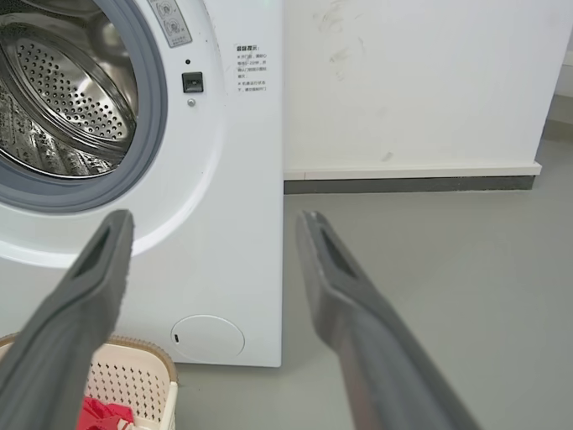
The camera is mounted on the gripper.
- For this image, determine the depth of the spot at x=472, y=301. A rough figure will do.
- About 34 in
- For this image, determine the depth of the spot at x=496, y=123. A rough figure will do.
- About 44 in
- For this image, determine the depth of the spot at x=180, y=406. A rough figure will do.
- About 25 in
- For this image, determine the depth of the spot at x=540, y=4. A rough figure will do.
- About 38 in
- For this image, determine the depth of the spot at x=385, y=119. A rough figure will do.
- About 43 in
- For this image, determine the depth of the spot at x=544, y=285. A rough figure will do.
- About 36 in
